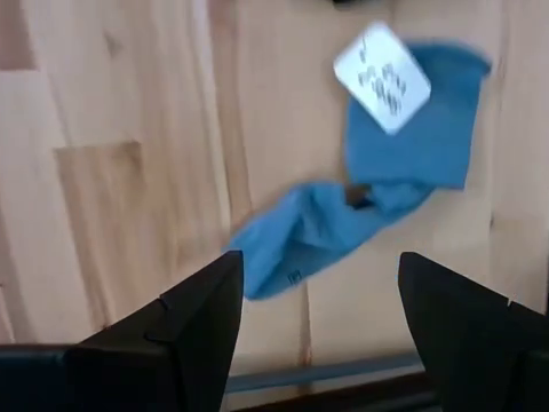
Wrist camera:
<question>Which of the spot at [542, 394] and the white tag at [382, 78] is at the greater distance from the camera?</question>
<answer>The white tag at [382, 78], it's more distant.</answer>
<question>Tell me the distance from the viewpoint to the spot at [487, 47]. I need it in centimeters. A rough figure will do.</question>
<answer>Approximately 25 cm.</answer>
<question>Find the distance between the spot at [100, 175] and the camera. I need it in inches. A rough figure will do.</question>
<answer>The depth is 8 in.</answer>
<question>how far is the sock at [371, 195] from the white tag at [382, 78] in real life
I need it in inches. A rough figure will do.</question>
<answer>About 3 in.</answer>
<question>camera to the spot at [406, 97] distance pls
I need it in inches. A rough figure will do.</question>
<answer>8 in.</answer>
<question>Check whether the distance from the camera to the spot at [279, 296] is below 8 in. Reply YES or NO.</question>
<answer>NO</answer>
